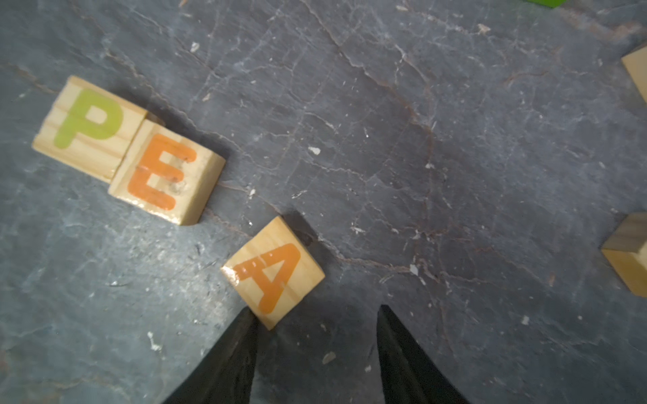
1. Do you know how wide the block at <274, 272> is? Measure in centimetres.
About 3.0 centimeters.
2. Where along the depth axis is the block at <274, 272>, counting from the camera? Measure in centimetres.
About 8.9 centimeters.
